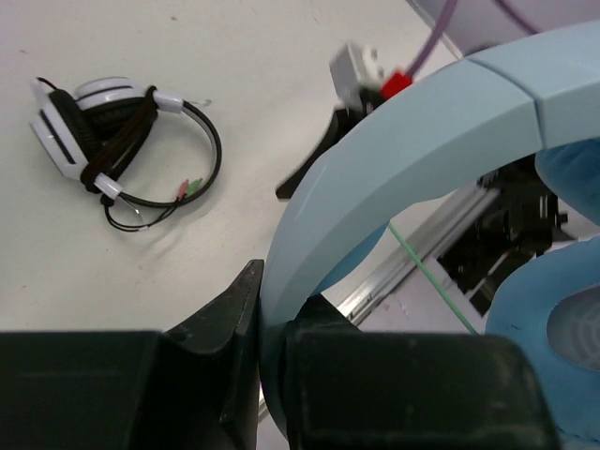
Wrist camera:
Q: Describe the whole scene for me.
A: A white and black headset lies on a pale surface at the left, with its cable bundled up. A light blue headset is close to the camera on the right, next to the dark gripper fingers at the bottom. Behind it are some dark, blurry equipment, a metal rail and purple and green cables.
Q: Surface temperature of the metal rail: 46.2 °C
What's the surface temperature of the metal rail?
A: 46.2 °C
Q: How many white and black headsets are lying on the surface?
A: There is one.
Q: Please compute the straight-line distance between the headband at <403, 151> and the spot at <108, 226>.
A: About 46.2cm.
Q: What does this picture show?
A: A wrist camera view of a light blue headset up close by dark gripper fingers, with a white and black headset lying on a pale surface beyond.
